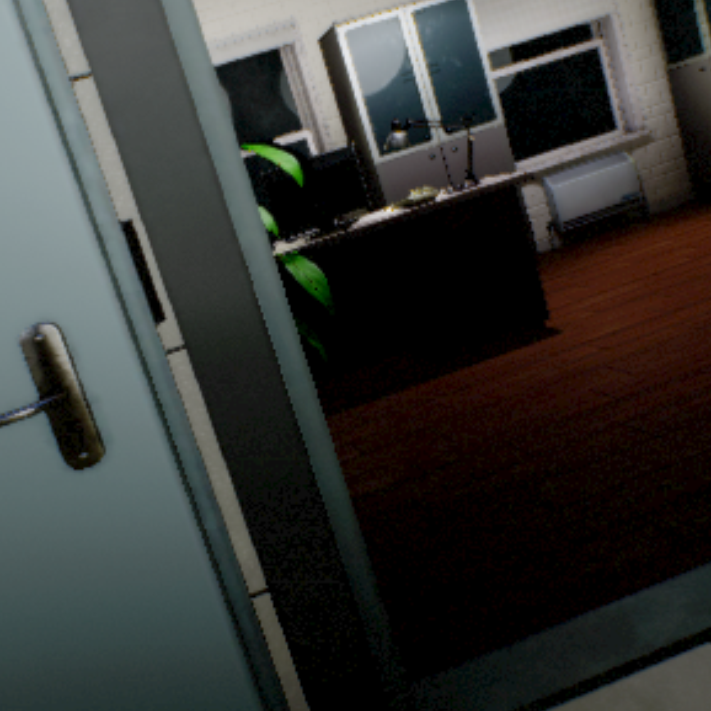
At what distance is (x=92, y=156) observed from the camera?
114 centimetres

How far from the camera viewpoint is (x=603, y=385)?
135 inches

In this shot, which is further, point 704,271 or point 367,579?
point 704,271

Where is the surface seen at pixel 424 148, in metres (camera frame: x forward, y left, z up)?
(6.03, -0.50, 1.58)

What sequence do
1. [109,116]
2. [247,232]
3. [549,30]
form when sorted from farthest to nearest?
[549,30] > [247,232] > [109,116]

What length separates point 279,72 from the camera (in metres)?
6.36

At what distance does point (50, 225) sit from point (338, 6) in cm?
578

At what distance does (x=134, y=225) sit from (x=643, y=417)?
2226 millimetres

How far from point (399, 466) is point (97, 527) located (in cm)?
208

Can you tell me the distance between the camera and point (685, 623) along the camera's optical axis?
5.87ft

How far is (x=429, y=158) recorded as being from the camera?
605 centimetres

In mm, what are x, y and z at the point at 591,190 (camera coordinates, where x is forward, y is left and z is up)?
(6899, -1978, 1419)

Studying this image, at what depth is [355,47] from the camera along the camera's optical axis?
5.78 metres

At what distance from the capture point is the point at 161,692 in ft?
4.09

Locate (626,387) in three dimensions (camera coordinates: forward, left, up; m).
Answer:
(3.32, -1.08, -0.12)

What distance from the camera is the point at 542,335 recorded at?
4.42m

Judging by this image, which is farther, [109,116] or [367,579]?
[367,579]

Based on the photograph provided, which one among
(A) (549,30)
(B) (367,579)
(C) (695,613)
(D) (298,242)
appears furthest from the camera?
(A) (549,30)

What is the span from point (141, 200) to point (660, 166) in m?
6.75

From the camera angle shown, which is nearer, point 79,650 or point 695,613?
point 79,650

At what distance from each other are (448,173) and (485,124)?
0.47m

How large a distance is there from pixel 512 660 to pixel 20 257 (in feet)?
4.49

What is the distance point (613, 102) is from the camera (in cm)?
708
